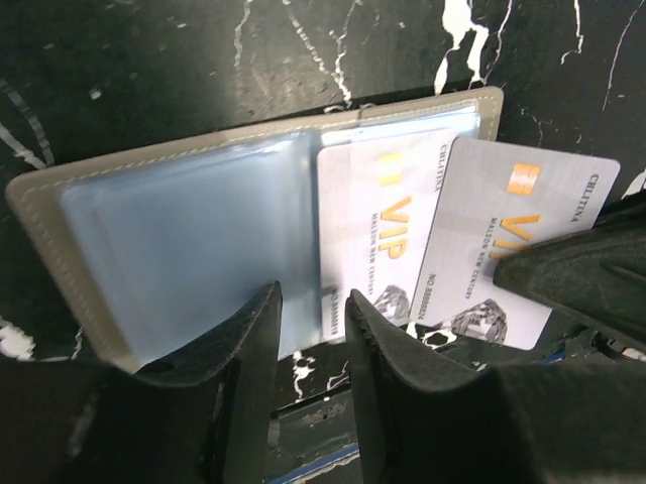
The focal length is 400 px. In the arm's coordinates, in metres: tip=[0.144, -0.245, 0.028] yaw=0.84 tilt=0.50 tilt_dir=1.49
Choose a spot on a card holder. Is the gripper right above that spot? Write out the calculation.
Card holder: at (157, 237)
Going straight down, the gripper lands at: (305, 287)
Gap right in the image: about -0.047 m
Gap up in the image: about 0.034 m
Image right, in the arm's axes = (cos(yaw), sin(yaw)) = (cos(0.84), sin(0.84)) = (0.667, 0.745)
Image up, in the arm's axes = (-sin(yaw), cos(yaw)) = (-0.745, 0.667)
Move = gap right * image right + gap up * image up = -0.047 * (0.667, 0.745) + 0.034 * (-0.745, 0.667) = (-0.057, -0.012) m
Target = tip + move = (0.144, -0.245) + (-0.057, -0.012) = (0.087, -0.257) m
Length of the move = sqrt((-0.057)^2 + (-0.012)^2) = 0.058 m
Lined up (within 0.02 m)? 0.058 >= 0.02, so no
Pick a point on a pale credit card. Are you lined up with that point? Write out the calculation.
Pale credit card: at (510, 197)
Going straight down, the gripper lands at: (305, 287)
Gap right in the image: about 0.073 m
Gap up in the image: about 0.034 m
Image right, in the arm's axes = (cos(yaw), sin(yaw)) = (cos(0.84), sin(0.84)) = (0.667, 0.745)
Image up, in the arm's axes = (-sin(yaw), cos(yaw)) = (-0.745, 0.667)
Move = gap right * image right + gap up * image up = 0.073 * (0.667, 0.745) + 0.034 * (-0.745, 0.667) = (0.023, 0.077) m
Target = tip + move = (0.144, -0.245) + (0.023, 0.077) = (0.167, -0.168) m
Length of the move = sqrt(0.023^2 + 0.077^2) = 0.080 m
Lined up (within 0.02 m)? 0.080 >= 0.02, so no
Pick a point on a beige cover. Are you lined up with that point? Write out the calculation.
Beige cover: at (32, 192)
Going straight down, the gripper lands at: (305, 287)
Gap right in the image: about -0.075 m
Gap up in the image: about 0.052 m
Image right, in the arm's axes = (cos(yaw), sin(yaw)) = (cos(0.84), sin(0.84)) = (0.667, 0.745)
Image up, in the arm's axes = (-sin(yaw), cos(yaw)) = (-0.745, 0.667)
Move = gap right * image right + gap up * image up = -0.075 * (0.667, 0.745) + 0.052 * (-0.745, 0.667) = (-0.089, -0.021) m
Target = tip + move = (0.144, -0.245) + (-0.089, -0.021) = (0.055, -0.266) m
Length of the move = sqrt((-0.089)^2 + (-0.021)^2) = 0.091 m
Lined up (within 0.02 m)? 0.091 >= 0.02, so no
